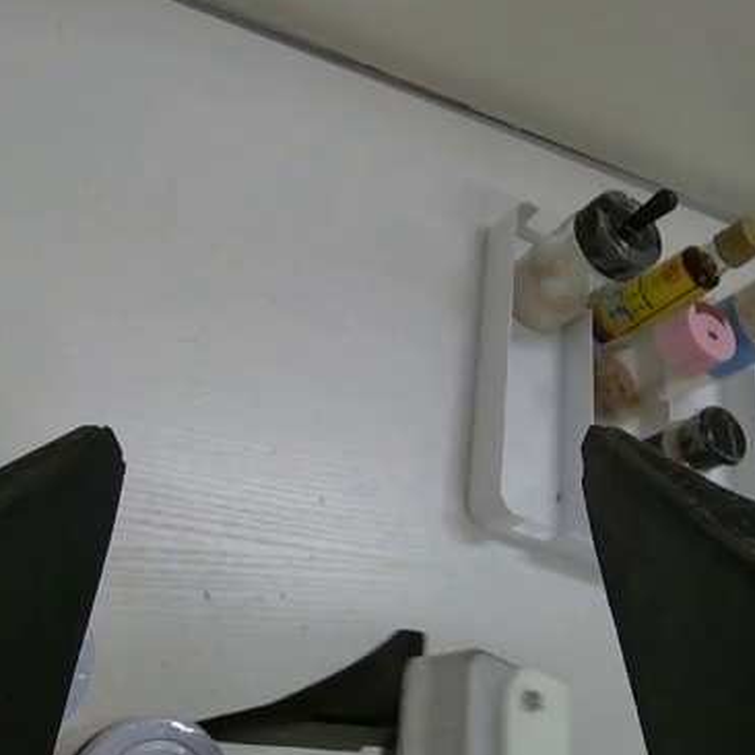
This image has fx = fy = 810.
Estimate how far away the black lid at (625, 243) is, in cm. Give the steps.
Actual span ≈ 5.8 cm
Opposite edges: (625, 194), (625, 279)
Apparent span = 279 - 194 = 85 px
Distance = focal length * actual span / apparent span = 810 * 5.8 / 85 = 55.3 cm
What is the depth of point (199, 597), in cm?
41.9
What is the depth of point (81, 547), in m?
0.127
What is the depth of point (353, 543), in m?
0.477
